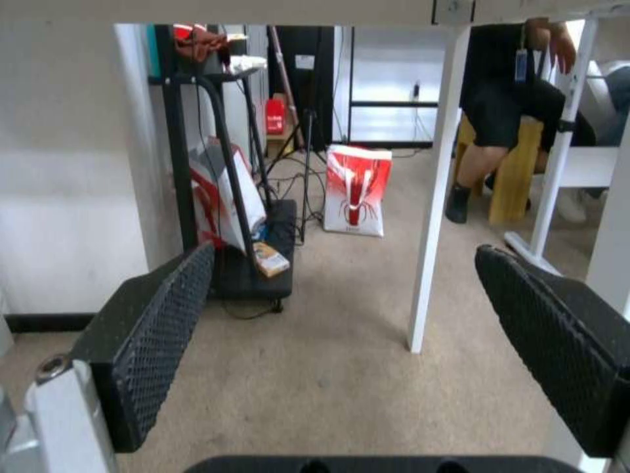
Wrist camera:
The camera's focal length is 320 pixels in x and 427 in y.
How far back from the lens is the spot at pixel [377, 38]? (in centimeters) No need to be exact. Answer in JSON.
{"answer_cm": 268}

how far away is the spot at pixel [113, 215] from the camera in this shot
(in centimeters) No need to be exact. Answer in JSON.
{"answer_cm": 89}

How far off is the spot at pixel [310, 297] from whoever took this picture? (in centimeters) No need to be exact. Answer in JSON.
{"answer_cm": 116}

I'm trying to figure out if the spot at pixel [167, 144] or the spot at pixel [207, 384] is closer to the camera. Which? Answer in JSON.
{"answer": "spot at pixel [207, 384]"}

Does the spot at pixel [199, 424] lie farther from the camera than the spot at pixel [479, 344]? Answer in JSON.
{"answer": false}

In the actual world, the spot at pixel [207, 384] is how far from the spot at pixel [113, 215]? (in centimeters) No need to be exact. Answer in JSON.
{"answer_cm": 44}

